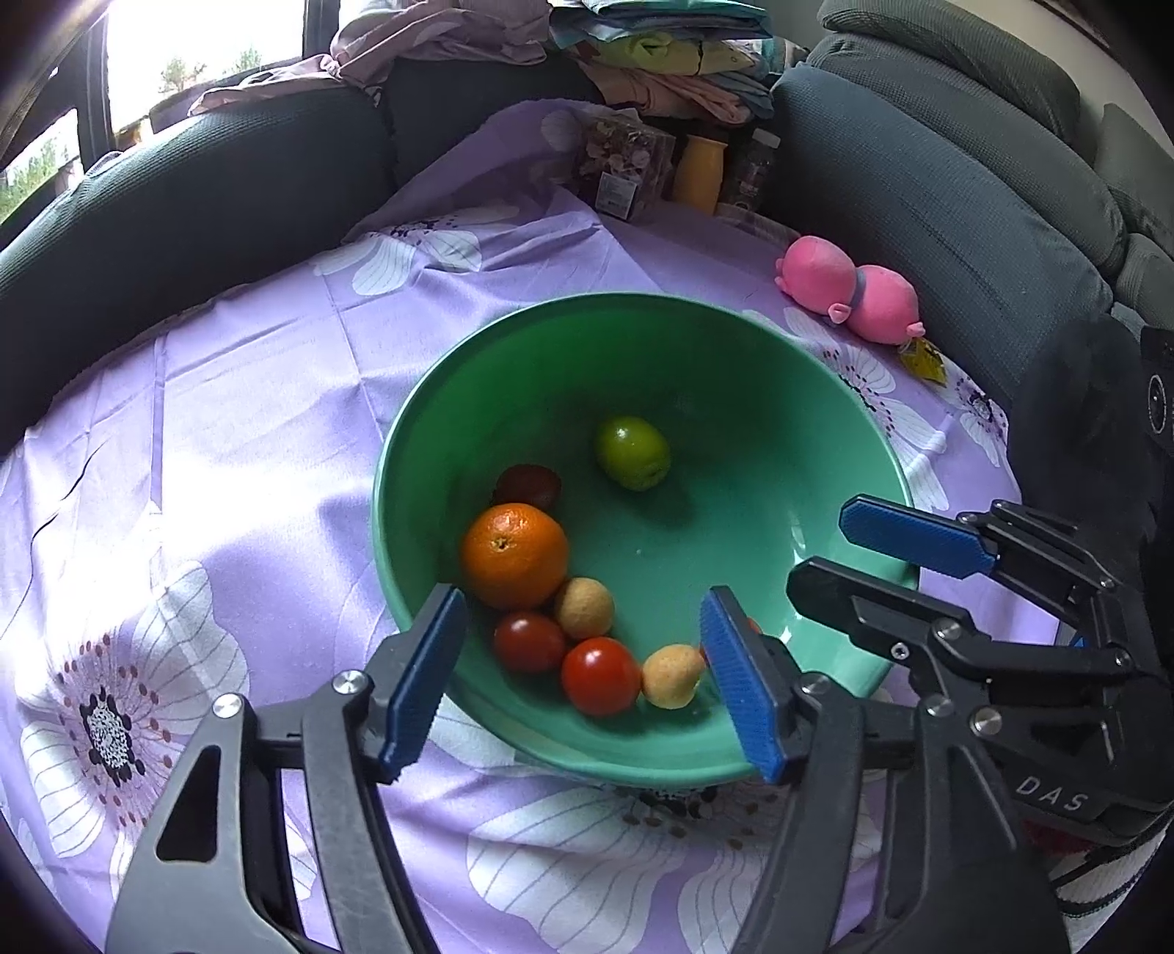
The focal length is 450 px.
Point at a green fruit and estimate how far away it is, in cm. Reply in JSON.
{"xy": [632, 453], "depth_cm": 21.9}
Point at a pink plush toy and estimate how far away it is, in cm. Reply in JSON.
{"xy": [852, 290], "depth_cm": 39.0}
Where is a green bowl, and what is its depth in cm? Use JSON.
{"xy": [771, 353], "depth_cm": 20.8}
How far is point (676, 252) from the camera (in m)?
0.43
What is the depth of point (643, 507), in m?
0.23
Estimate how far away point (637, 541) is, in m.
0.22
